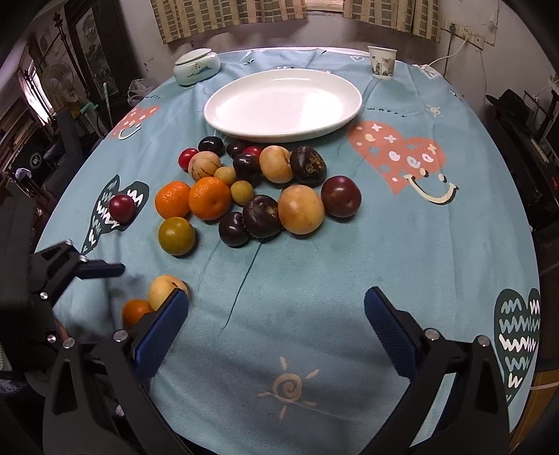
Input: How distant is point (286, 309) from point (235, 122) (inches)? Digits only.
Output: 11.0
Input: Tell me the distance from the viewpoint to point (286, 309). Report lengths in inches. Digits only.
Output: 6.7
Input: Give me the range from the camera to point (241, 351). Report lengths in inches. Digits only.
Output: 6.1
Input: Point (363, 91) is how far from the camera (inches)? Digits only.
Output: 13.3
